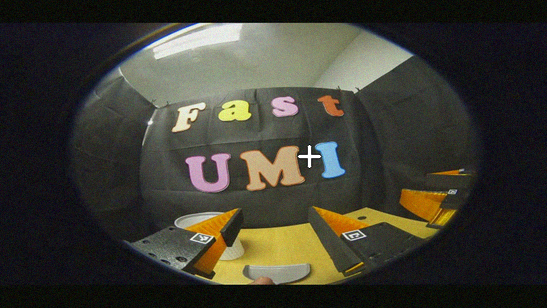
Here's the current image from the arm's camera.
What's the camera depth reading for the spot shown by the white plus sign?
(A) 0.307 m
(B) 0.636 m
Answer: B
